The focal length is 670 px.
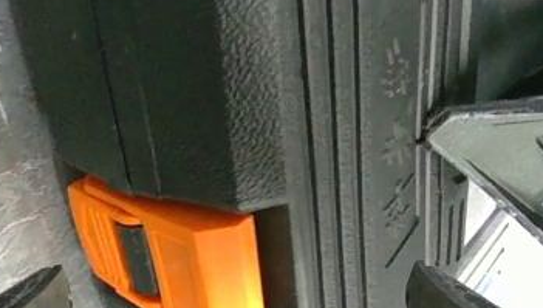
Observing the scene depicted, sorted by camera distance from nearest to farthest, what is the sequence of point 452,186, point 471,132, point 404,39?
point 404,39
point 471,132
point 452,186

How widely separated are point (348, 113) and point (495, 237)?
0.554 m

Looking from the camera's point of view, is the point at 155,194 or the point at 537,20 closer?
the point at 155,194

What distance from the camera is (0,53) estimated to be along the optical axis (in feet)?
0.497

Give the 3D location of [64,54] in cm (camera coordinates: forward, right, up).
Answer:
(14.2, -4.4, 2.1)

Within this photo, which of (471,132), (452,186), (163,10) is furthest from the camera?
(452,186)

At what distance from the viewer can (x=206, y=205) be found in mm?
139

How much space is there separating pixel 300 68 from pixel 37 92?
0.064 meters

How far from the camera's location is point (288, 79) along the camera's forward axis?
13.0 centimetres

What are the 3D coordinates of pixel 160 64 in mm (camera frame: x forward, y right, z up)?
(128, -21, 17)

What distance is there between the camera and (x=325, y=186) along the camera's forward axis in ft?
0.512

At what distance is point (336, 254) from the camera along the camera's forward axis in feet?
0.556

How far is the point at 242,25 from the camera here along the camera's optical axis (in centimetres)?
12.0

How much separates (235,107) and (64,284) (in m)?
0.054

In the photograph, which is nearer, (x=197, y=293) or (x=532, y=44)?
(x=197, y=293)

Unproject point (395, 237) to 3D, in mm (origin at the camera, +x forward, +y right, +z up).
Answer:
(207, 38, -26)

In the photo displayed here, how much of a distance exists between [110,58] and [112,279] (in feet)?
0.212

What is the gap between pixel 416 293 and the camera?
0.459ft

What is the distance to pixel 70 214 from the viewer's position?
0.589 feet

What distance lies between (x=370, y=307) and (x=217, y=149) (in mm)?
93

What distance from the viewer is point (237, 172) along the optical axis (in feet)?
0.431

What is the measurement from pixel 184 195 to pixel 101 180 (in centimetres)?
3.1

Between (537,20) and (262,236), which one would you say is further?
(537,20)
